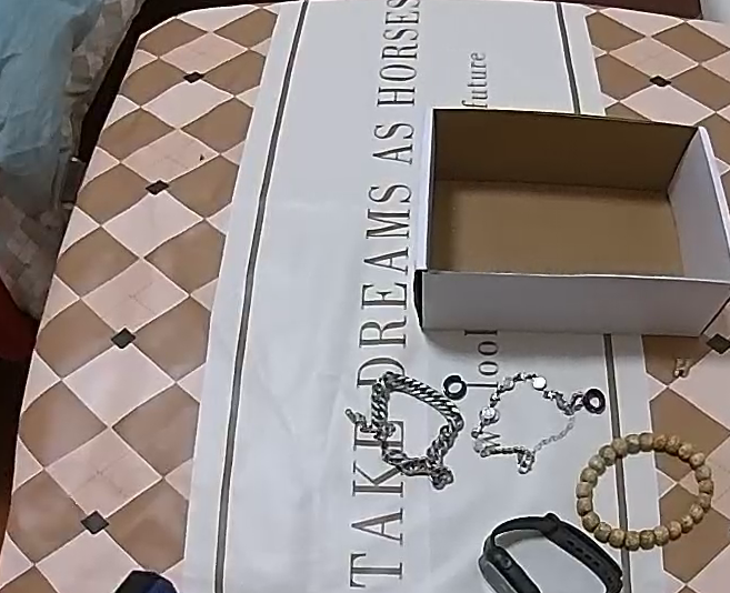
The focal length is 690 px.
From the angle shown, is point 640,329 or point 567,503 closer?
point 567,503

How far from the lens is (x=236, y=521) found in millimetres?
369

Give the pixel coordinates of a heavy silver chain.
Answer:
[412,421]

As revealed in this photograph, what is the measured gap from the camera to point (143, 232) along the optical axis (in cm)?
47.3

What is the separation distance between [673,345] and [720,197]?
0.099 meters

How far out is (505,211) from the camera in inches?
17.81

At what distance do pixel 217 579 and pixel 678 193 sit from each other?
38.2 cm

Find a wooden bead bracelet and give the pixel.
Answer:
[642,493]

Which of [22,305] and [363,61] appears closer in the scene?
[363,61]

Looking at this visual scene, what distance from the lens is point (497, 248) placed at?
439mm

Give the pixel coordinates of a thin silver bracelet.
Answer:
(526,415)

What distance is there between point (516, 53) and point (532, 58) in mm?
14

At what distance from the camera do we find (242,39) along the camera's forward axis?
0.569 m

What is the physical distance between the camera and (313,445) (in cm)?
38.7

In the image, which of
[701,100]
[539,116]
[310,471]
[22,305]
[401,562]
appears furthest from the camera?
[22,305]

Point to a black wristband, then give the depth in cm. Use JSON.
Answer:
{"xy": [548, 582], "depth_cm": 33.6}

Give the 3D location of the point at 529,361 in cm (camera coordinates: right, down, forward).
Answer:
(9.9, 3.9, 40.1)

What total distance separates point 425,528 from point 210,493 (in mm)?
126

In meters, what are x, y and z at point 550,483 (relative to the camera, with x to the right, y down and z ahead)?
(0.104, 0.105, 0.364)

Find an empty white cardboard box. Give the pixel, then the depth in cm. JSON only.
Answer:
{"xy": [576, 224], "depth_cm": 44.3}

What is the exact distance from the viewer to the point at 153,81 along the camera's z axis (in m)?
0.553

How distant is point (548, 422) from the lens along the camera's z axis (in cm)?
38.1

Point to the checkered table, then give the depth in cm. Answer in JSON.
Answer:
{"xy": [140, 313], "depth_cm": 44.0}
